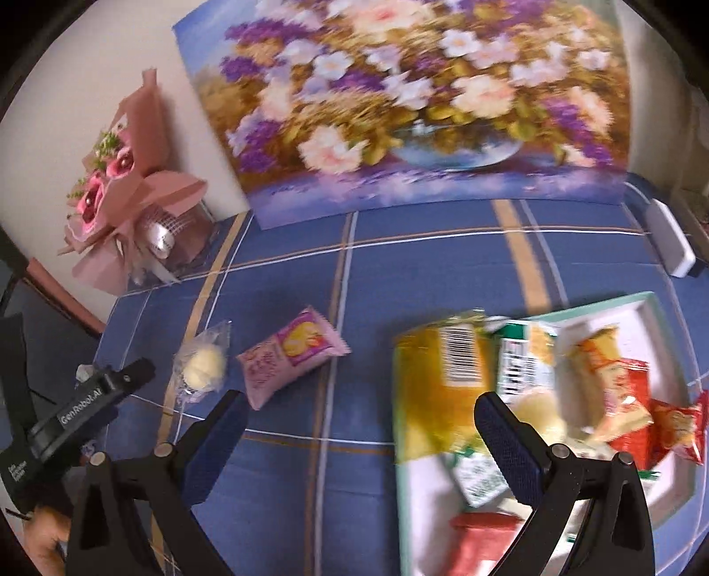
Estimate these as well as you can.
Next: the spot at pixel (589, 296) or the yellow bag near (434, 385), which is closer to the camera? yellow bag near (434, 385)
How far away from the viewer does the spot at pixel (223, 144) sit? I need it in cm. 30.1
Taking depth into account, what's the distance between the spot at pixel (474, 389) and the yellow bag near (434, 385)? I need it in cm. 2.6
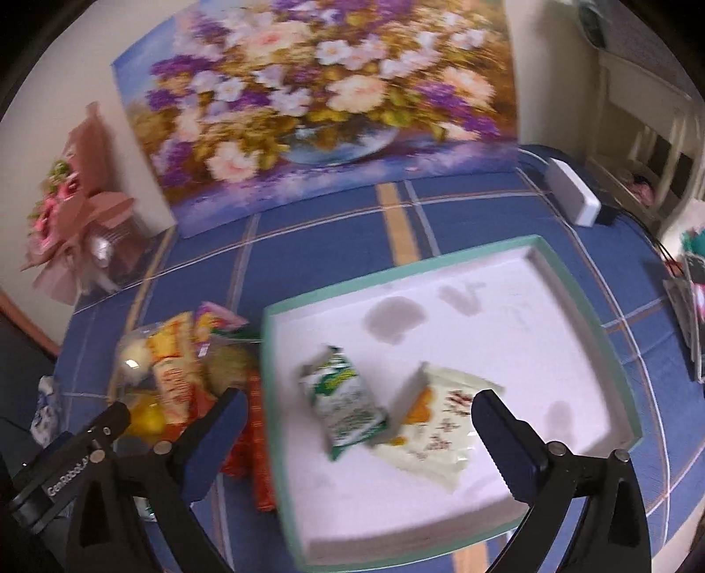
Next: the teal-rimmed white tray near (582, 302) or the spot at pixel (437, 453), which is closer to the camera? spot at pixel (437, 453)
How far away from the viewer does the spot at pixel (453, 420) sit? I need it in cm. 17.1
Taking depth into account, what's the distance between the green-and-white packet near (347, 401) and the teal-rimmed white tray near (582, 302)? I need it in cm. 23.2
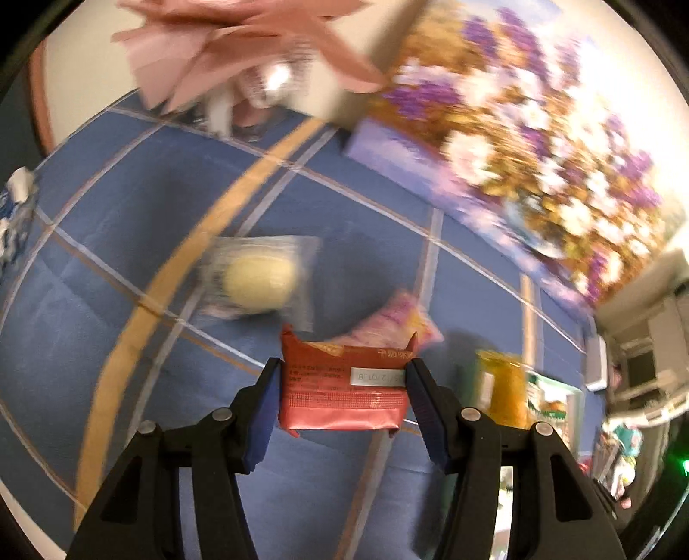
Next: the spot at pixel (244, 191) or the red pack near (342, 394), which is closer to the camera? red pack near (342, 394)
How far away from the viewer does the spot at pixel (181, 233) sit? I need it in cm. 21.8
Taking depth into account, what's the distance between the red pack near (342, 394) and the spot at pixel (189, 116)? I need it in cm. 44.1
